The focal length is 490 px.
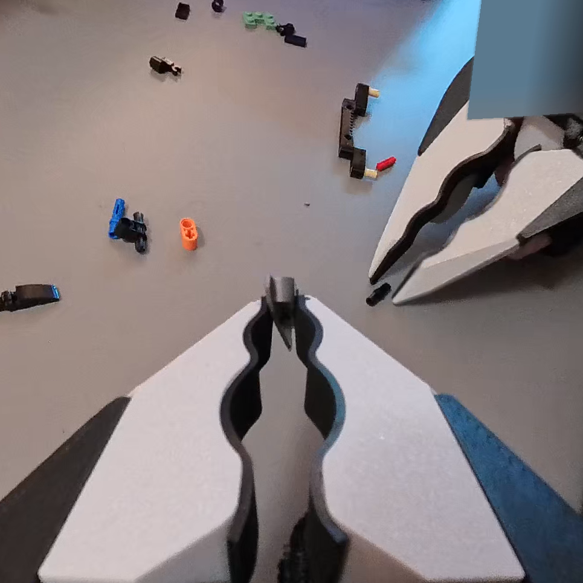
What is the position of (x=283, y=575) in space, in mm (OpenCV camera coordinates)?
(-4, 108, 170)

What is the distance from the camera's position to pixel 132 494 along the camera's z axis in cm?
7.1

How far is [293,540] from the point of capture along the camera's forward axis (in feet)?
0.586

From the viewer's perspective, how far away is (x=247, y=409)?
103mm

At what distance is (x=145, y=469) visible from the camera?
75 millimetres

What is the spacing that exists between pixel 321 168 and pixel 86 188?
13.8 cm

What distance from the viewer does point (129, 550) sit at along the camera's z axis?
6.2 centimetres

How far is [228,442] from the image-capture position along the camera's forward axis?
0.081m

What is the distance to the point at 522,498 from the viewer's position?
2.79 inches

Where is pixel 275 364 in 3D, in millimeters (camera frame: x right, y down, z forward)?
(-8, 36, 226)

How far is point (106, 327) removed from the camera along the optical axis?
8.67 inches

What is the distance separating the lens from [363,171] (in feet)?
1.017

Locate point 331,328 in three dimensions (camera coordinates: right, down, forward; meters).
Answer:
(0.009, 0.010, 0.115)
